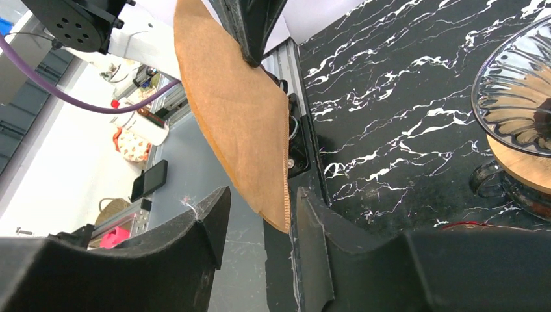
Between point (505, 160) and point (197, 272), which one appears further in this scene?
point (505, 160)

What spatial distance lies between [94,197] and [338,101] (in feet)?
7.42

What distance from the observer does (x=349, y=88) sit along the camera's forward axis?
0.52 m

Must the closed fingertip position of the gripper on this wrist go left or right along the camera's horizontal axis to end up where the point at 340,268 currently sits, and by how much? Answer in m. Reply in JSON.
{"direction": "right", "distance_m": 0.019}

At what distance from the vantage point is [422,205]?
1.152 ft

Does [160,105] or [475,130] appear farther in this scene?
[160,105]

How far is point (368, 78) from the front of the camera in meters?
0.50

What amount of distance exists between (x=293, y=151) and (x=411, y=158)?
0.21 metres

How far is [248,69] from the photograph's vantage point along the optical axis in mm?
188

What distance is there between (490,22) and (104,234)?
101.4cm

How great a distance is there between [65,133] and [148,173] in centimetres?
182.8

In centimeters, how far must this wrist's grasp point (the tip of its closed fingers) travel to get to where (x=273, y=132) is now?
5.7

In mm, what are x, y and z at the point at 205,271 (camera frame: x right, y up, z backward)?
(-23, -37, -91)

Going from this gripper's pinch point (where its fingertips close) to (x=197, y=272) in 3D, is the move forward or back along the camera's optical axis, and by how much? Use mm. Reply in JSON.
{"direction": "back", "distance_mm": 67}

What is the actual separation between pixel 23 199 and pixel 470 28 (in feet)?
7.92

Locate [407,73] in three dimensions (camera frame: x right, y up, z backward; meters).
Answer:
(0.214, 0.140, -0.457)

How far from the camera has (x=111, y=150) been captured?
2.44m

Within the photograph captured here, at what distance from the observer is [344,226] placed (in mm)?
91

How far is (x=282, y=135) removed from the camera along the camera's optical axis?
0.20 m

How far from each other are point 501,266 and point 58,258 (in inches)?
2.04

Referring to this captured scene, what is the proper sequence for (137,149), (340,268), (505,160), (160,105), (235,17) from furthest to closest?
1. (137,149)
2. (160,105)
3. (505,160)
4. (235,17)
5. (340,268)

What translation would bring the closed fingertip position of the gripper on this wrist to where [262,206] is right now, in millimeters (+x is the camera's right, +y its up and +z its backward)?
(0, -10, -12)

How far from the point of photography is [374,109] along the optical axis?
1.519ft

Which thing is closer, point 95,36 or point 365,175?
point 95,36

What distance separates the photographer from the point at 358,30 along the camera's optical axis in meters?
0.58

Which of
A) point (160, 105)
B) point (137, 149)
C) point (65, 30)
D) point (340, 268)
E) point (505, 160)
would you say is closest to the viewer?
point (340, 268)

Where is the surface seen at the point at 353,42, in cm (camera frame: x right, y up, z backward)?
(15.8, 23.8, -57.3)
